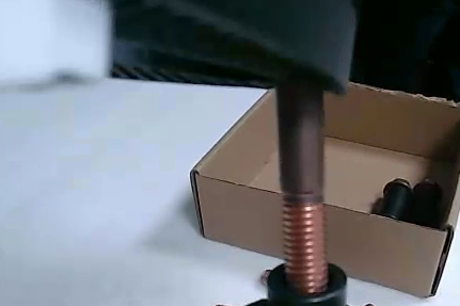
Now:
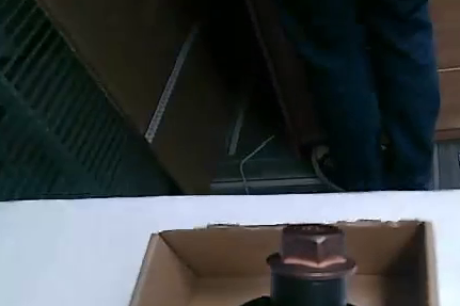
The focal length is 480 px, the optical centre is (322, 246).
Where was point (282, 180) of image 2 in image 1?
hidden
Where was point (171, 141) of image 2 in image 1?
hidden
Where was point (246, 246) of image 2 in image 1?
[349, 109]
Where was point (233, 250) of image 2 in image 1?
[338, 110]
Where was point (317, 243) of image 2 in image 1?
moved
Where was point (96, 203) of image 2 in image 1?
[231, 87]
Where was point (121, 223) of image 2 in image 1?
[247, 100]
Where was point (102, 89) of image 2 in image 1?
hidden
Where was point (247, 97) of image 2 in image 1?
hidden
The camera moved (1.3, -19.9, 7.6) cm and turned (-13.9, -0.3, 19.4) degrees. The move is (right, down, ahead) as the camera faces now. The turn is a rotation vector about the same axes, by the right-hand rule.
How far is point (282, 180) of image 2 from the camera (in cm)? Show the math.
Same point in image 1: hidden, so can't triangulate
Depth: about 128.8 cm
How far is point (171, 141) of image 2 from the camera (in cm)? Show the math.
Same point in image 1: hidden, so can't triangulate
Depth: about 113.9 cm
